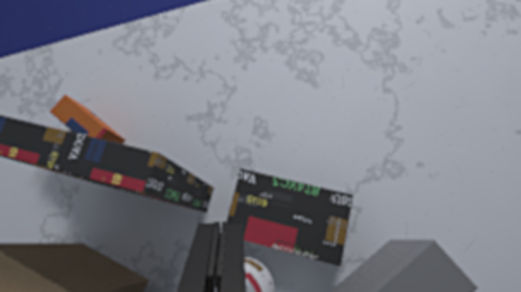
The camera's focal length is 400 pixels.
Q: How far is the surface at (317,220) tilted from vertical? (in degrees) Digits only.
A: 90
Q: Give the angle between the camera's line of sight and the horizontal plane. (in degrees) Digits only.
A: 76
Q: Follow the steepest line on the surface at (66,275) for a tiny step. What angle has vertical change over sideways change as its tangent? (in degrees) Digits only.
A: 90
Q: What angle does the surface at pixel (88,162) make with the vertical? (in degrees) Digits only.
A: 90
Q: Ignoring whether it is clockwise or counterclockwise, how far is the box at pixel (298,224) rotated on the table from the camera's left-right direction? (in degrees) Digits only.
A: 14
